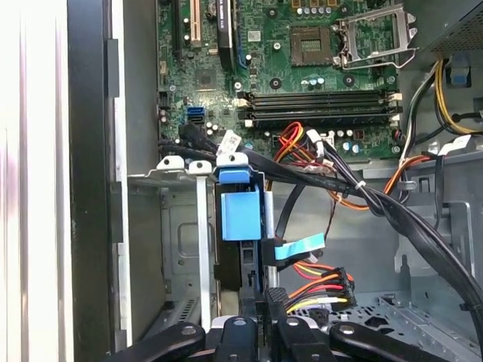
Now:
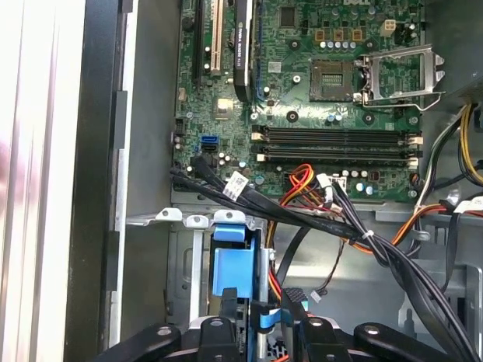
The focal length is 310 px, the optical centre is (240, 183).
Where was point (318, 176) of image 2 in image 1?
[308, 132]
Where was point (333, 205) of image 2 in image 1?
[324, 160]
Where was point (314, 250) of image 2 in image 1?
[306, 216]
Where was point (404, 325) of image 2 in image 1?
[400, 270]
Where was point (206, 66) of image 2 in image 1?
[186, 37]
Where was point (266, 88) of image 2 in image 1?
[248, 56]
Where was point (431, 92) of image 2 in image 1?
[406, 49]
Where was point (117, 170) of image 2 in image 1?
[114, 119]
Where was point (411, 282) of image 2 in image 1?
[407, 223]
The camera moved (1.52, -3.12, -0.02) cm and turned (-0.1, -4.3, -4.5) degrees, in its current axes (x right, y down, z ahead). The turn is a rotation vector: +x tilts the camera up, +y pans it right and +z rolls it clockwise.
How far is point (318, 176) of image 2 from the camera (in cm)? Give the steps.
In image 1: (308, 132)
Lens distortion: small
With the camera's turn undone = (308, 132) rotated by (0.1, 4.3, 4.5) degrees = (337, 137)
Disparity in y = 137 - 176 = -39 px
Pixels from centre = 137 - 183 = -46 px
Depth = (focal length × move down - pixels from centre × move ahead) / disparity = (310 × (-3.12) - (-46) × (-0.02)) / (-39) = (-967.2 - 0.92) / (-39) = -968.12 / (-39) = 24.8 cm
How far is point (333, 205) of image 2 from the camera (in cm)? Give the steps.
In image 1: (324, 160)
Lens distortion: small
With the camera's turn undone = (324, 160) rotated by (0.1, 4.3, 4.5) degrees = (351, 167)
Disparity in y = 167 - 205 = -38 px
Pixels from centre = 167 - 183 = -16 px
Depth = (focal length × move down - pixels from centre × move ahead) / disparity = (310 × (-3.12) - (-16) × (-0.02)) / (-38) = (-967.2 - 0.32) / (-38) = -967.52 / (-38) = 25.5 cm
